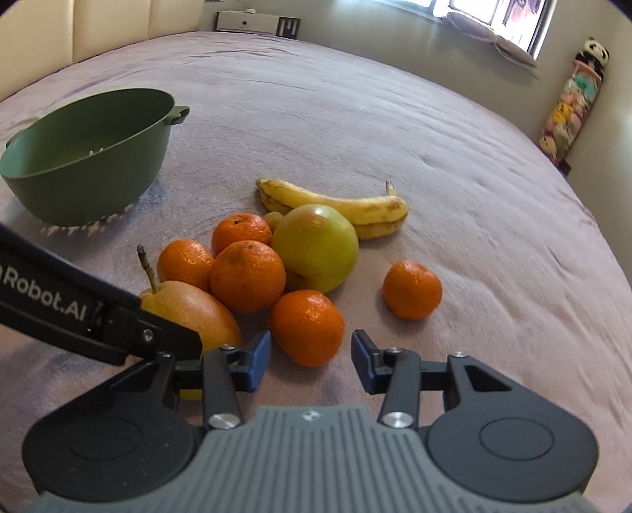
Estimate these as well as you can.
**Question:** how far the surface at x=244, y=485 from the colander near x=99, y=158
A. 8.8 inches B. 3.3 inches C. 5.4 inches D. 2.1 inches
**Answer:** A

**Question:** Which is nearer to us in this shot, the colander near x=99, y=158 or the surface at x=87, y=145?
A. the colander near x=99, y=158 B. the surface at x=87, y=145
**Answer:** A

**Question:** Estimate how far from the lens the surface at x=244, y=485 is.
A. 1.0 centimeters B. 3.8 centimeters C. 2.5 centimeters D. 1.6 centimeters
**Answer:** B

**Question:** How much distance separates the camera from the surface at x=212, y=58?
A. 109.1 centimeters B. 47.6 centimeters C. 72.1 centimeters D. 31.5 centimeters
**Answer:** C

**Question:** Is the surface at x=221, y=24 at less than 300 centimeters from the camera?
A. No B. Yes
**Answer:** B

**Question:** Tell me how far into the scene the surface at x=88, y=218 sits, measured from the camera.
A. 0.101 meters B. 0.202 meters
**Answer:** B

